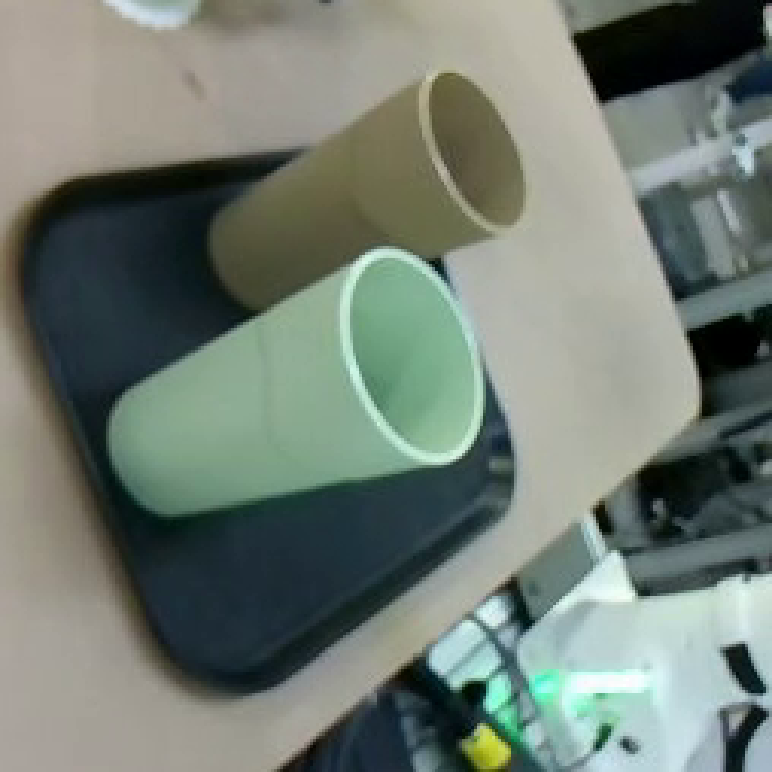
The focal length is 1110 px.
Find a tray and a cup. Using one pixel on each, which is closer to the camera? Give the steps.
Tray: at (247, 591), depth ~ 54.8 cm
Cup: at (423, 180), depth ~ 49.7 cm
Depths: 49.7 < 54.8
Closer to the camera: cup
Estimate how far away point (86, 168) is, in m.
0.529
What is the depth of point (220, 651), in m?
0.526
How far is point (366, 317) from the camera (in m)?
0.470
